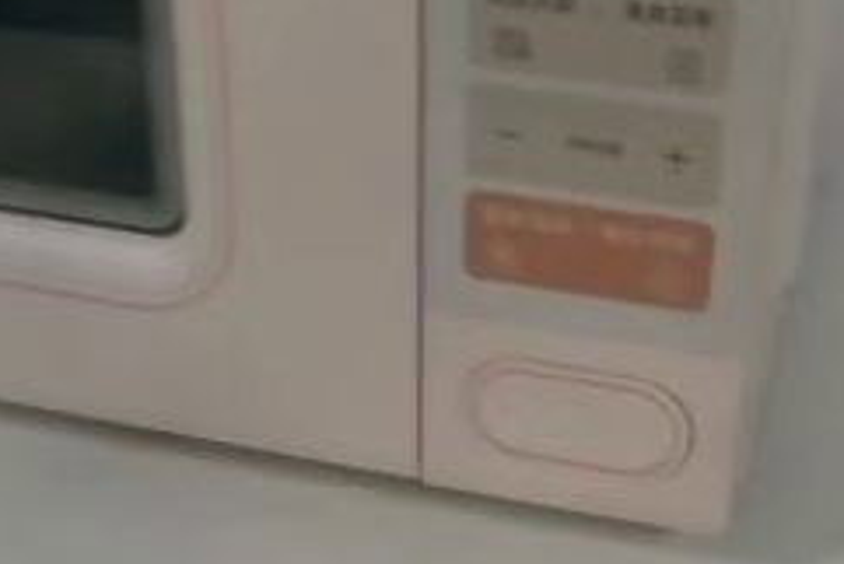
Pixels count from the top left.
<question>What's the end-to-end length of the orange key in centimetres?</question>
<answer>5.8 centimeters</answer>
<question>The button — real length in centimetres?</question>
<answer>5.5 centimeters</answer>
